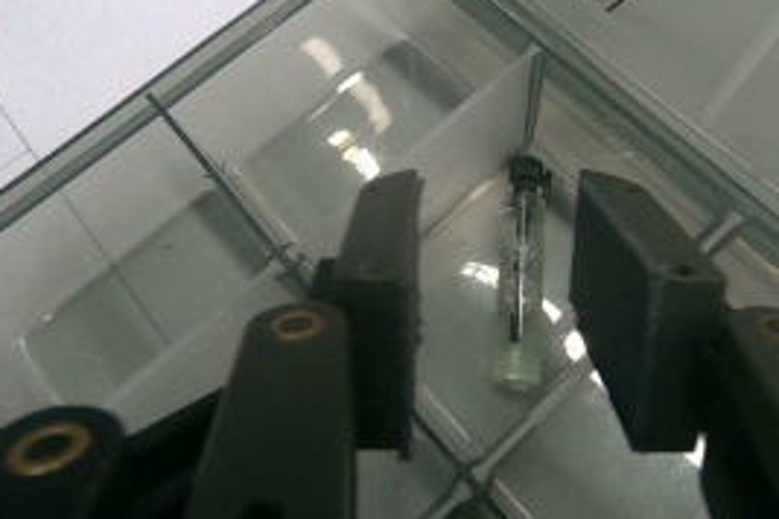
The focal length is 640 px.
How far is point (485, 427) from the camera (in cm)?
13.6
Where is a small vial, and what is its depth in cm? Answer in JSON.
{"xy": [520, 281], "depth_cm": 14.7}
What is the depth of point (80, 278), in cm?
15.2
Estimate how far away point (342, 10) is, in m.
0.153
